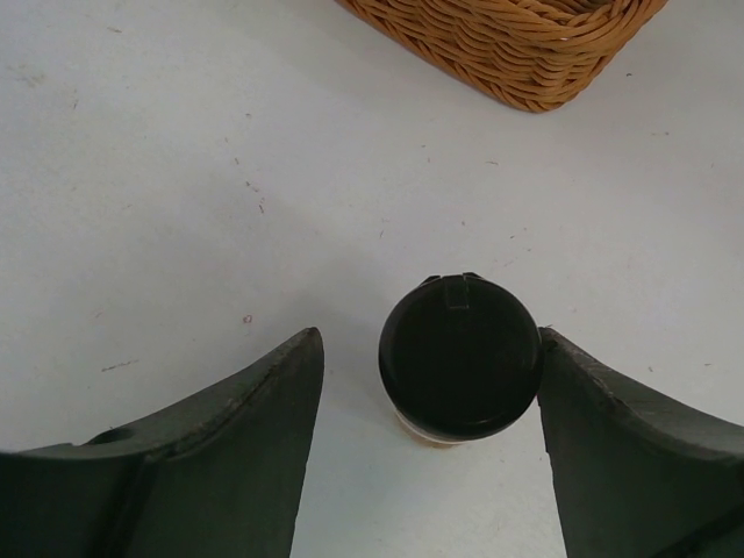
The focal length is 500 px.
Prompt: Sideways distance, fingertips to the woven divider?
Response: Maybe 4.6 cm to the right.

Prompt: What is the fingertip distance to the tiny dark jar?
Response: Estimated at 2.9 cm.

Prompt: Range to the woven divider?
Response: Looks like 23.1 cm.

